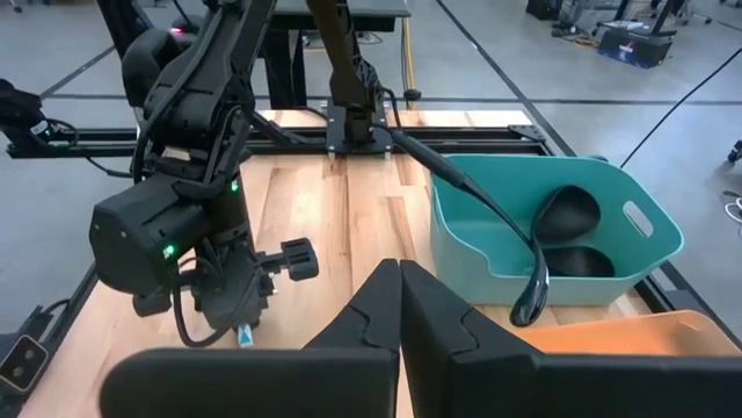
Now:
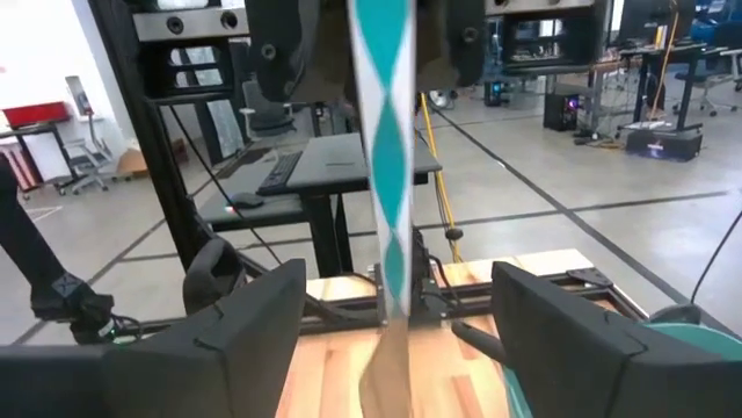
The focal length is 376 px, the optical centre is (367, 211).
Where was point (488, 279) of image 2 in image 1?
[436, 124]
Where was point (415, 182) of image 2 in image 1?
[381, 31]
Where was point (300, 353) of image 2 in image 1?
[249, 169]
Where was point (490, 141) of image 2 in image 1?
[468, 18]
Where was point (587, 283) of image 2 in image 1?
[523, 137]
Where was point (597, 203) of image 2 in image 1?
[556, 98]
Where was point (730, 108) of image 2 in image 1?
[706, 20]
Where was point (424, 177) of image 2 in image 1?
[391, 23]
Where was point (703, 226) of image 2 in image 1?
[639, 131]
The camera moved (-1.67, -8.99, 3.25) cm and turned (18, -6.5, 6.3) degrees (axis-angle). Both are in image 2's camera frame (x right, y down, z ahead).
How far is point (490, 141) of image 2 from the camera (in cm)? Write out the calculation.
Same point in image 1: (468, 18)
Lens distortion: small
Corrected for the turn = (468, 18) rotated by (-18, 6.5, -6.3) degrees = (488, 135)
Disparity in y = 135 - 141 = -6 px, too small to triangulate
Depth by eye ≈ 511.8 cm
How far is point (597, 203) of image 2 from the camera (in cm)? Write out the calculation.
Same point in image 1: (556, 98)
Lens distortion: small
Corrected for the turn = (556, 98) rotated by (-18, 6.5, -6.3) degrees = (594, 194)
Disparity in y = 194 - 203 = -9 px, too small to triangulate
Depth by eye ≈ 300.0 cm
